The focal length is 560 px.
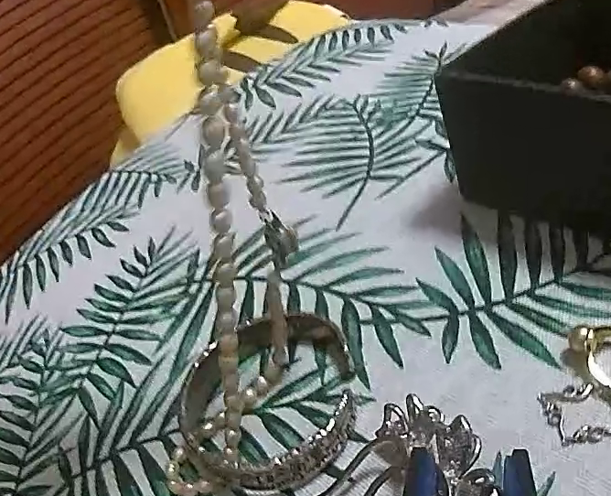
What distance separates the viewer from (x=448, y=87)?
186mm

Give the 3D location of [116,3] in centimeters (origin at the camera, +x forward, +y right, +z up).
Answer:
(85.7, -34.1, 41.0)

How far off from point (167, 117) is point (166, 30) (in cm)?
37.4

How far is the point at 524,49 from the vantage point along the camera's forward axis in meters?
0.217

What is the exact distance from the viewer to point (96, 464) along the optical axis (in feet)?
0.610

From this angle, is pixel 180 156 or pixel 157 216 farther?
pixel 180 156

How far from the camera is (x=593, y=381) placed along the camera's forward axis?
13.8cm

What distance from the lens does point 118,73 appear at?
2.960 feet

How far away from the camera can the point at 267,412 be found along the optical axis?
0.575 feet

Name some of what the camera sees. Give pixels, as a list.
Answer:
- silver bangle (288,444)
- pearl necklace (217,151)

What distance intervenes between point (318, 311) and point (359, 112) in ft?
0.503

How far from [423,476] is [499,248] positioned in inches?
4.40

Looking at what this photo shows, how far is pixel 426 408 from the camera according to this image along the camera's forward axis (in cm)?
15.0

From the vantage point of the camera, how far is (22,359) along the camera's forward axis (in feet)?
0.850

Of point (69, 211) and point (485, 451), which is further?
point (69, 211)

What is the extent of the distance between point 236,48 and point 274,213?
54.4 centimetres

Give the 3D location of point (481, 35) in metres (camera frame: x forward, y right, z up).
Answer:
(0.350, 0.109, 0.147)

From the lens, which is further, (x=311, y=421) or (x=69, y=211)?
(x=69, y=211)
